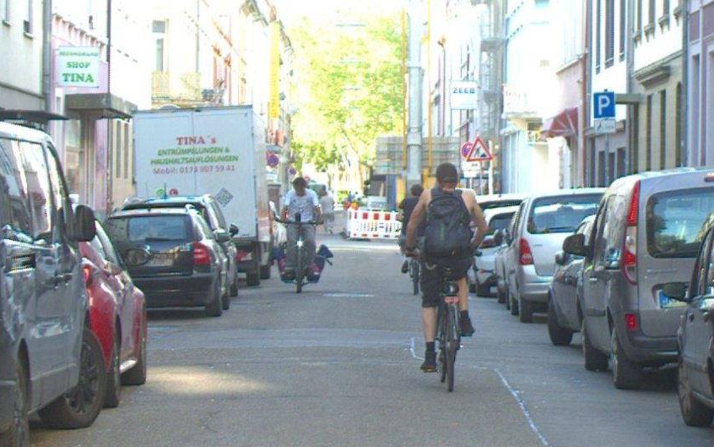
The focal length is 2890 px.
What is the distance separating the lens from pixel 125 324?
2039 centimetres

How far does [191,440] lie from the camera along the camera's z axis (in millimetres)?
18093

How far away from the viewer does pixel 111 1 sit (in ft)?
209

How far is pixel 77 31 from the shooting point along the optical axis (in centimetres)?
5733

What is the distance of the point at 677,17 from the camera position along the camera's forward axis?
192 ft

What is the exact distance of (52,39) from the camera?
53.1 m

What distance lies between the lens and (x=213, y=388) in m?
22.9

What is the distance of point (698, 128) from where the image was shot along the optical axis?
53.0 m
